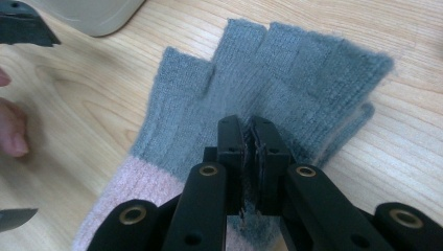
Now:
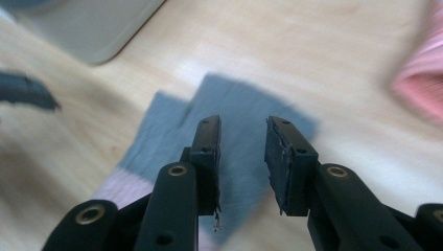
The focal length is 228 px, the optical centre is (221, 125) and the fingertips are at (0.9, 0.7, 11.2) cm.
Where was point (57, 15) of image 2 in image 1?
out of view
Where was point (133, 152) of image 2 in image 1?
[147, 133]
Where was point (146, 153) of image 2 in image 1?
[164, 135]
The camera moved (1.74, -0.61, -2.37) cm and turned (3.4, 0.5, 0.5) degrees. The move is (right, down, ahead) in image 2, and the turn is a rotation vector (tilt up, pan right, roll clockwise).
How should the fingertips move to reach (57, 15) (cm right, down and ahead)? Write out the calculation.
Same point in image 1: out of view, so can't triangulate
Depth by eye ≈ 16.7 cm
Right of the camera ≈ -12.1 cm
Down from the camera ≈ -8.2 cm
Offset = (right, down, depth) − fingertips = (-12.1, -8.2, 16.7) − (0.9, 0.7, 11.2) = (-13.0, -8.9, 5.5) cm
Between the fingers? no
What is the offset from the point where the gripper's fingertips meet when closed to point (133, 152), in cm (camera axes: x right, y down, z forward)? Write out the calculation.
Same point in image 1: (147, 133)
Lens distortion: small
With the camera's turn undone = (147, 133) rotated by (-3.4, -0.5, -0.5) degrees = (145, 147)
Disparity in x = 145 − 133 = 12 px
Pixels from centre = 145 − 221 = -76 px
Depth = (focal length × move right − pixels from centre × move ahead) ÷ disparity = (228 × 1.74 − (-76) × (-2.37)) ÷ 12 = (396.72 − 180.12) ÷ 12 = 216.6 ÷ 12 = 18.1 cm
Right of the camera = (x − centre x) × depth ÷ focal length = (133 − 221) × 18.1 ÷ 228 = -7.0 cm
Down from the camera = (y − centre y) × depth ÷ focal length = (152 − 125) × 18.1 ÷ 228 = 2.1 cm
Offset = (right, down, depth) − fingertips = (-7.0, 2.1, 18.1) − (0.9, 0.7, 11.2) = (-7.9, 1.4, 6.9) cm
Between the fingers? no
